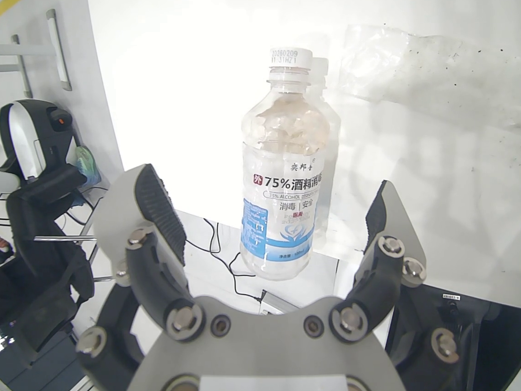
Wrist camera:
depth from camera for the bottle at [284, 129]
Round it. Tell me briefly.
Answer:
Approximately 0.15 m.
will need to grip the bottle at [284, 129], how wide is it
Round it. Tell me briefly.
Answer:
About 0.06 m, judging by the image.
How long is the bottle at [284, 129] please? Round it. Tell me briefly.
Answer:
Around 0.18 m, longest side.
